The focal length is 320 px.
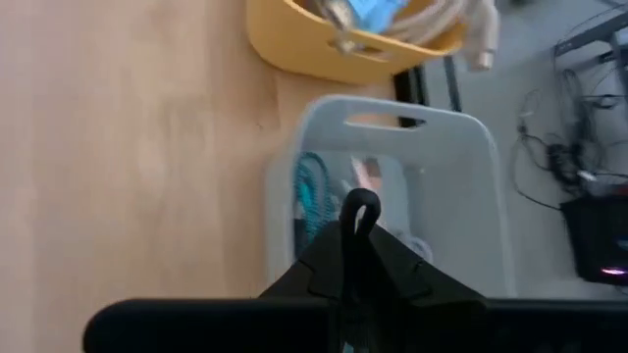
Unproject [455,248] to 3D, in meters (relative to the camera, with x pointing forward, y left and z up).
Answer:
(0.224, -0.099, -0.049)

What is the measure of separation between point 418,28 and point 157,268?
0.710 ft

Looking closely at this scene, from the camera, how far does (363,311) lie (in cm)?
8.9

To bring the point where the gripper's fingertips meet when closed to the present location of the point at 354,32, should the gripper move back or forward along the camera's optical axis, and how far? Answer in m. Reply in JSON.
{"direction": "forward", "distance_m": 0.062}

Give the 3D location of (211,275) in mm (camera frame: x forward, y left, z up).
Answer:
(195, 64, -59)

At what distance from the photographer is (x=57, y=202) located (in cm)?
16.7

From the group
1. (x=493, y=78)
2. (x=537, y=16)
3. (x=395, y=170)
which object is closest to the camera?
(x=395, y=170)

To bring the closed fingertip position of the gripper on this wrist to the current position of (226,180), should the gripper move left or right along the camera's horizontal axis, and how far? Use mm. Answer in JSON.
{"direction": "left", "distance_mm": 69}

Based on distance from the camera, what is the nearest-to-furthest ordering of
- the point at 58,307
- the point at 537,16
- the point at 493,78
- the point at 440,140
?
the point at 58,307 < the point at 440,140 < the point at 493,78 < the point at 537,16

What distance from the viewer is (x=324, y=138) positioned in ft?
0.685

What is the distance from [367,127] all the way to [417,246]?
0.099 meters

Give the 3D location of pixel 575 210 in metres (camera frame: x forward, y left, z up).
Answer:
(1.813, -1.498, -0.182)

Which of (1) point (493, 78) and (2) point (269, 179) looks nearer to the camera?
(2) point (269, 179)

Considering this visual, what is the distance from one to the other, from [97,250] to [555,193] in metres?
2.263

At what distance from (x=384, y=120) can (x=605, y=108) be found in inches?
114.65

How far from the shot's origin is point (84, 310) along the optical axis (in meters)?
0.165

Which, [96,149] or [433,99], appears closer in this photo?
[96,149]

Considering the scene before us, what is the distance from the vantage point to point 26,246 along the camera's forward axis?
0.159m

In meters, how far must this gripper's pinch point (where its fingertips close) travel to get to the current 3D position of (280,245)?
0.072

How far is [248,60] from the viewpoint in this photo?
0.748ft

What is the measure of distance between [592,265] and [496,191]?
217.1 cm

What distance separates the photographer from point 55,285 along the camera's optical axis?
0.529 feet

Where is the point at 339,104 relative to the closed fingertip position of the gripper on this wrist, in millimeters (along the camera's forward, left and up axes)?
(53, -1, 56)

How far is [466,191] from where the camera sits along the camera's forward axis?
0.721ft

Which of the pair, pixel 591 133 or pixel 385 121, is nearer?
pixel 385 121

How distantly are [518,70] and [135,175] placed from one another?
2.273 metres

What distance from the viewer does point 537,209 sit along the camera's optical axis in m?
1.741
